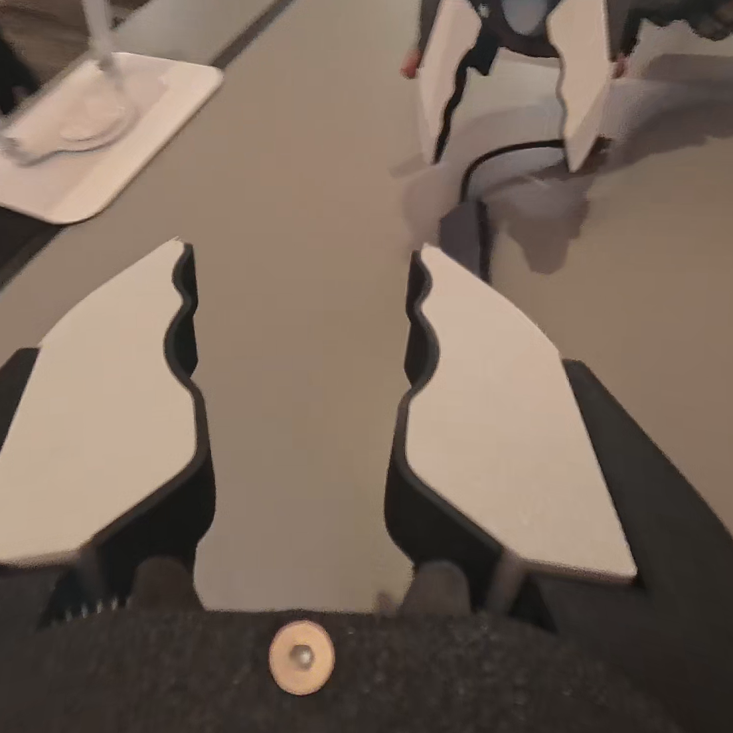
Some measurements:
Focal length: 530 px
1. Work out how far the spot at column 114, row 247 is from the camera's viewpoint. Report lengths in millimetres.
375
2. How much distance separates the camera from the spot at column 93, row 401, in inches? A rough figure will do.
3
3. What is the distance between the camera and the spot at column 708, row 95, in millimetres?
416
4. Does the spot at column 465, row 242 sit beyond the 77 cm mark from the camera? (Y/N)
N.
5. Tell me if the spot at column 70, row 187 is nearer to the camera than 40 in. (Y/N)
Y.
